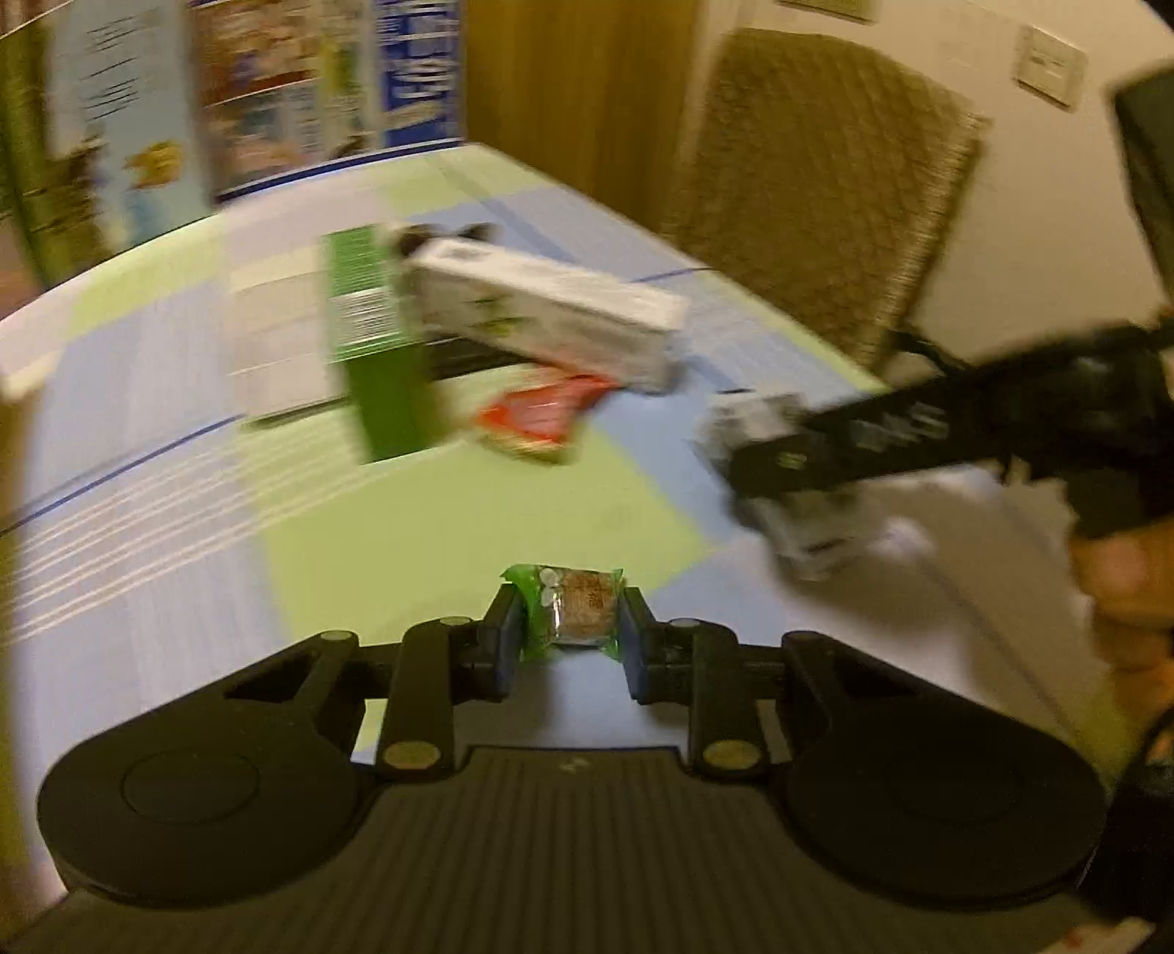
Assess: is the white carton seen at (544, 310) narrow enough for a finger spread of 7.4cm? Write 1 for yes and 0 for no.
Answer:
1
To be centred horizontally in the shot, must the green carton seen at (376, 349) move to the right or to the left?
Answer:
right
